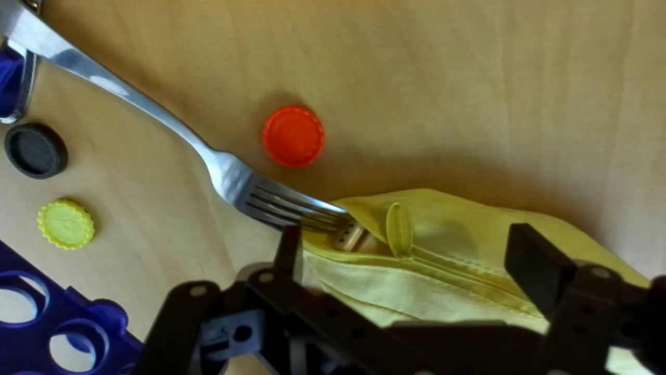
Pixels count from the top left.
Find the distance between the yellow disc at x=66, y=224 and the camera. 9.1 in
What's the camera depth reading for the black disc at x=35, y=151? 8.5 in
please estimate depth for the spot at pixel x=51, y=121 8.4 in
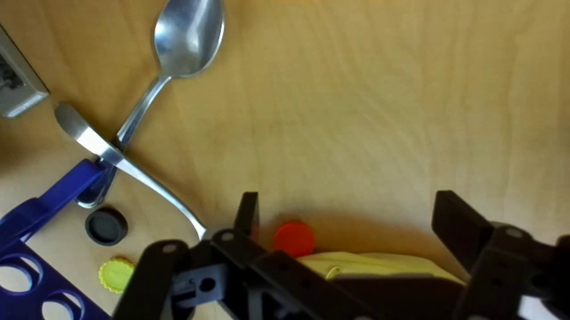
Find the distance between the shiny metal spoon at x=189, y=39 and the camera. 8.3 in
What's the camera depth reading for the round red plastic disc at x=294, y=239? 9.8 in
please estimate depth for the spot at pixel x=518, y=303 3.0 in
